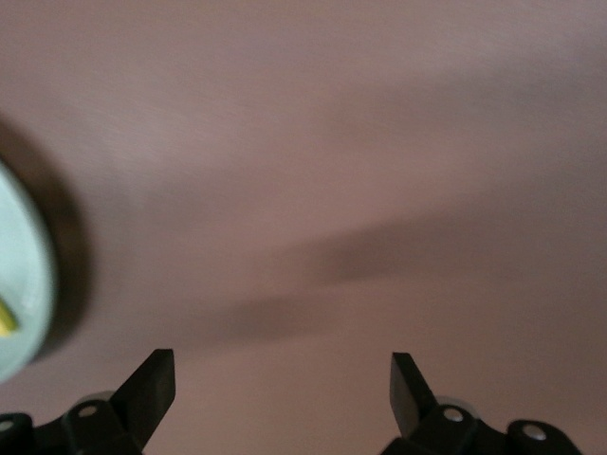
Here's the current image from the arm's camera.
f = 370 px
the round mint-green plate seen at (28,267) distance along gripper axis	72 millimetres
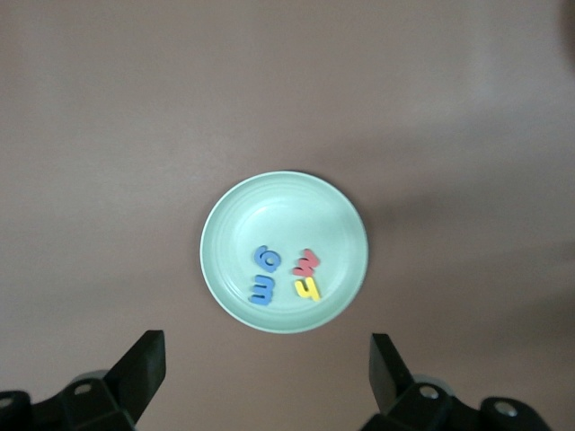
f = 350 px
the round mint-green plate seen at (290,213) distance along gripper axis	266 millimetres
